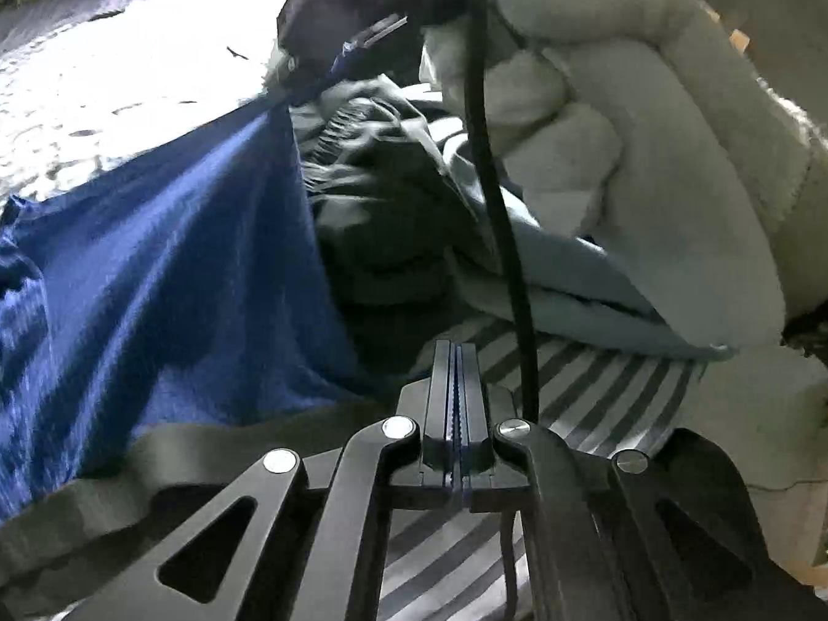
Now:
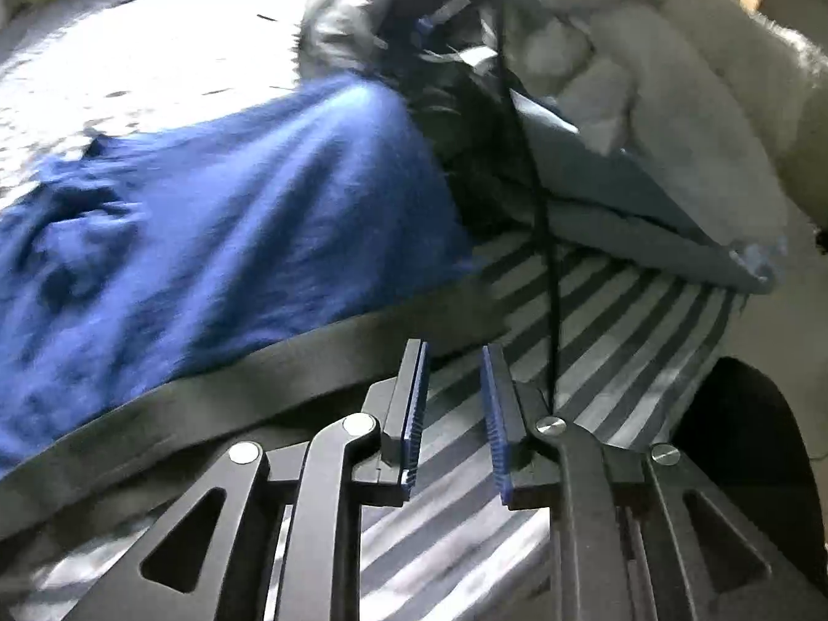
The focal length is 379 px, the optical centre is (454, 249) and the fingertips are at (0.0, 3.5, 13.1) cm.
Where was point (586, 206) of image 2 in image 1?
[548, 293]
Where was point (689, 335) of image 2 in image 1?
[644, 411]
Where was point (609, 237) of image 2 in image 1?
[569, 324]
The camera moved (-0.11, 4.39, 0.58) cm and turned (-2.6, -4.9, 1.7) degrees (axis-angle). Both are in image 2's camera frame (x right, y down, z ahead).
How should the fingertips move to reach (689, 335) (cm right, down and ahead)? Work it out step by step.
In image 1: (644, 411)
Lens distortion: too large to triangulate
Depth ≈ 21.2 cm
Right of the camera ≈ 15.6 cm
Down from the camera ≈ 5.7 cm
Offset = (right, down, depth) − fingertips = (15.6, 5.7, 21.2) − (0.0, 3.5, 13.1) = (15.6, 2.2, 8.1) cm
Would closing now pinch that exact spot? no
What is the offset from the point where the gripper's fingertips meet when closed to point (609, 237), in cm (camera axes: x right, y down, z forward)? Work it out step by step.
In image 1: (569, 324)
Lens distortion: small
Without the rotation = (569, 324) rotated by (2.6, 4.9, -1.7) degrees = (606, 304)
Shift in y = 304 − 237 = 67 px
Pixels from centre = 304 − 249 = 55 px
Depth = (focal length × move down − pixels from centre × move ahead) / shift = (379 × 4.39 − 55 × 0.58) / 67 = (1663.81 − 31.9) / 67 = 1631.91 / 67 = 24.4 cm
Right of the camera ≈ 10.6 cm
Down from the camera ≈ -0.8 cm
Offset = (right, down, depth) − fingertips = (10.6, -0.8, 24.4) − (0.0, 3.5, 13.1) = (10.6, -4.3, 11.3) cm
Would closing now pinch that exact spot? no
